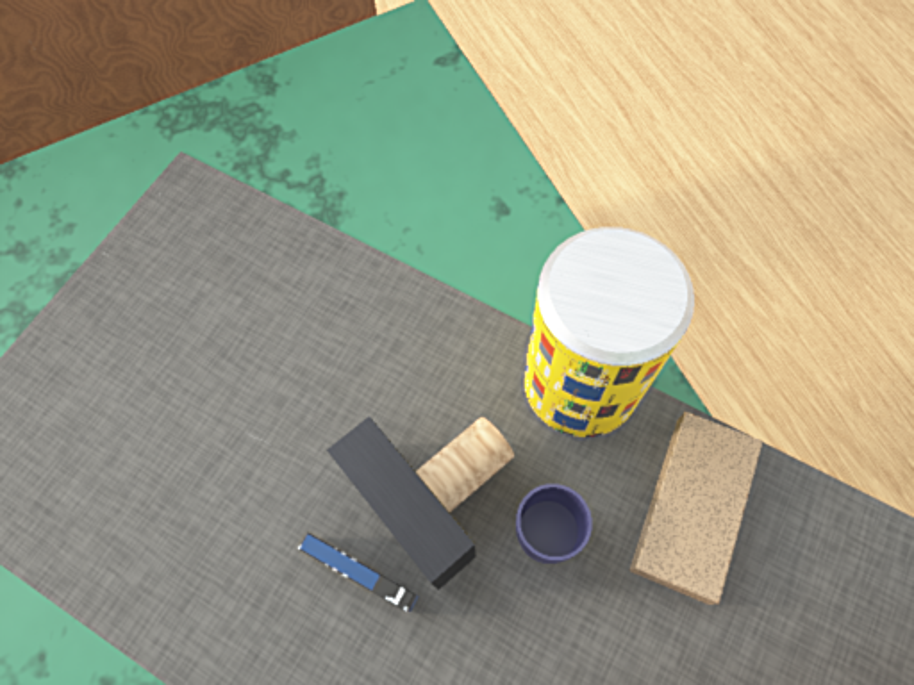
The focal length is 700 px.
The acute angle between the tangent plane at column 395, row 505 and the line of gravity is 90°.
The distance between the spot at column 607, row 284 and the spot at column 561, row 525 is 5.7 inches.
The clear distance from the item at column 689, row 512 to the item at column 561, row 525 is 1.1 inches.
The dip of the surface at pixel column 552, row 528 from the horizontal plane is 0°.
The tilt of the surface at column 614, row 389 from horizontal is 90°.
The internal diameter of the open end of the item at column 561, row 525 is 1.3 inches.
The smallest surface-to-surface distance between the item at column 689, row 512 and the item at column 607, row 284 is 1.0 inches.
